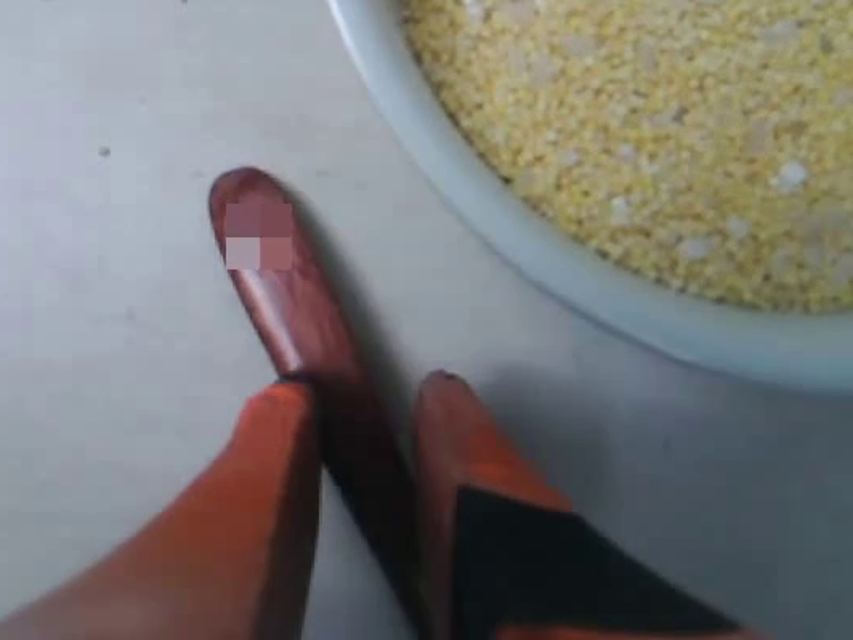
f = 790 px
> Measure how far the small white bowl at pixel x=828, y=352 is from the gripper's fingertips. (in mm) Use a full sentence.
The distance from the fingertips to the small white bowl is 62 mm.
